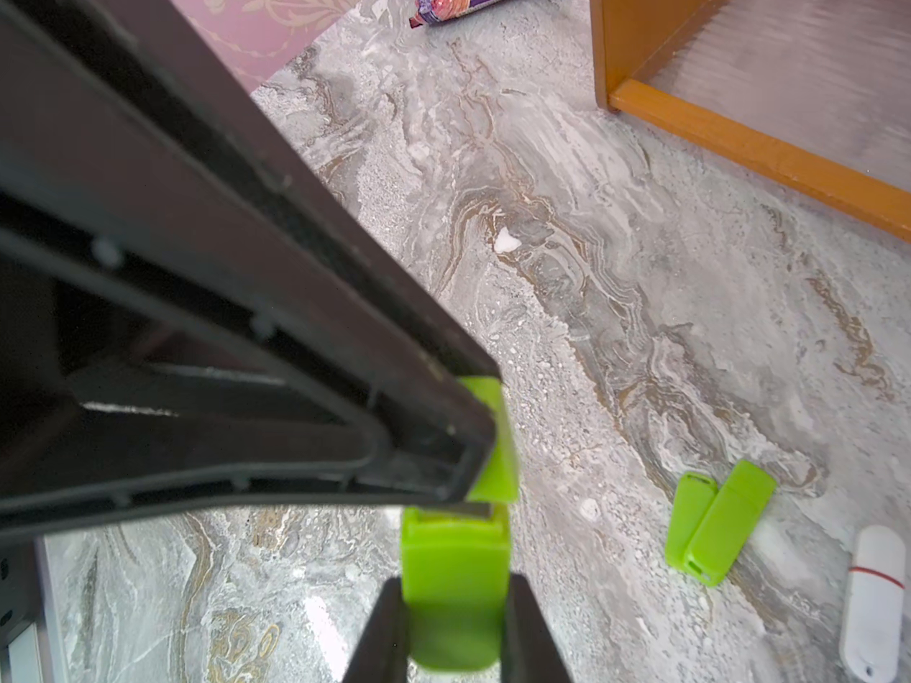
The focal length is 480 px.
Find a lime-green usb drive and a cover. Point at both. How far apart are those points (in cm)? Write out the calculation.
Lime-green usb drive: pixel (456, 579), depth ≈ 8.3 cm
Cover: pixel (503, 469), depth ≈ 7.1 cm
Offset in the image plane ≈ 2.2 cm
Depth offset = 8.3 - 7.1 = 1.2 cm
Distance = √(offset in the image plane² + depth offset²) = √(2.2² + 1.2²) = 2.5 cm
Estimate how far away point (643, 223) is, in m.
0.320
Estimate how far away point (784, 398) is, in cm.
25.1
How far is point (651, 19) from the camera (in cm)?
33.3
